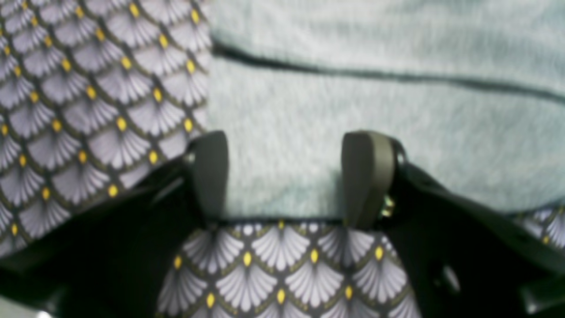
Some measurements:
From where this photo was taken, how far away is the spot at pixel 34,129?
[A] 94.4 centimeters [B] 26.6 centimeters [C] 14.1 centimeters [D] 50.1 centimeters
C

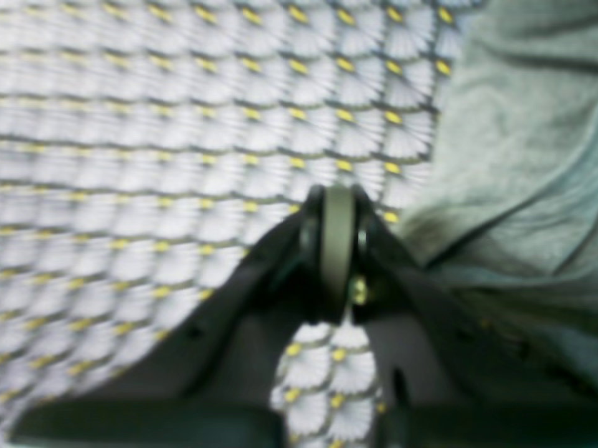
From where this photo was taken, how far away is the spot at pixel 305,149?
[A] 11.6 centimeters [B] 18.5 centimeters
B

